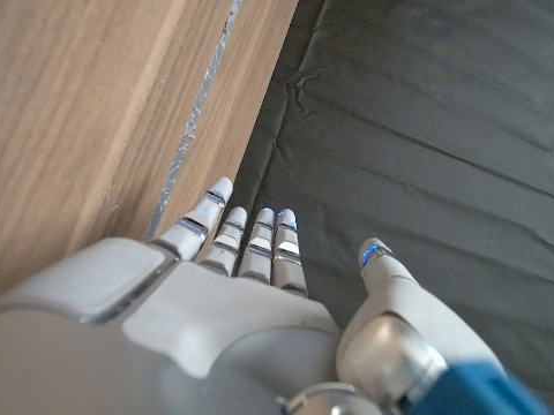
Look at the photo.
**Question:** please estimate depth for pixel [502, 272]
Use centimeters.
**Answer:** The range from the camera to pixel [502, 272] is 48.6 cm.

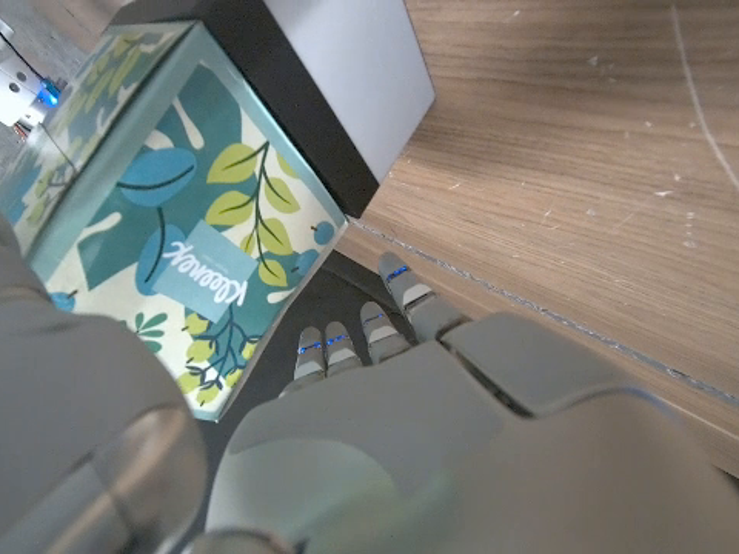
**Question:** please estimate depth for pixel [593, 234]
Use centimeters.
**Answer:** The range from the camera to pixel [593, 234] is 23.3 cm.

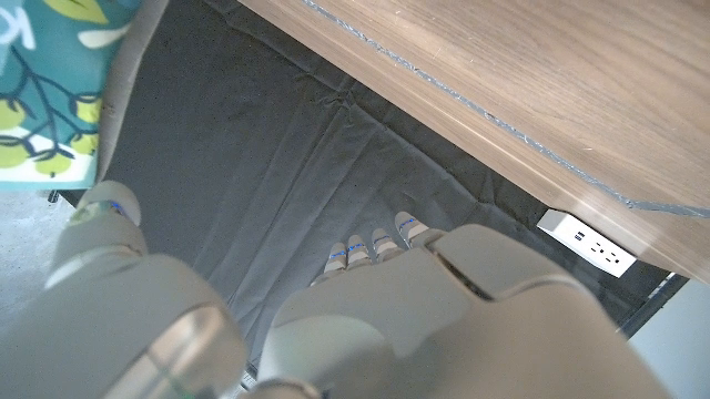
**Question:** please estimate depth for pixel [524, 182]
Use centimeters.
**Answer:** The range from the camera to pixel [524, 182] is 50.0 cm.

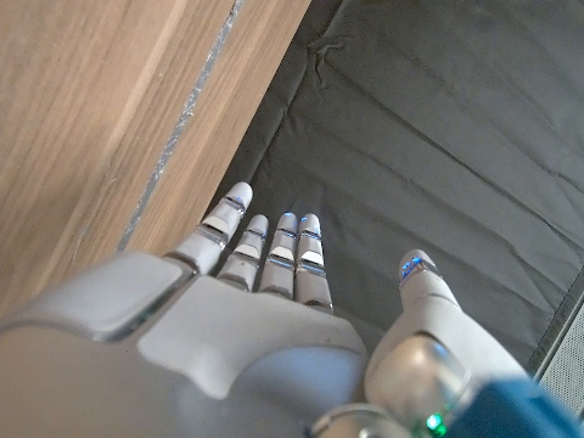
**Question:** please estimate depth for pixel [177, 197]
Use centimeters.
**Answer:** The range from the camera to pixel [177, 197] is 37.5 cm.

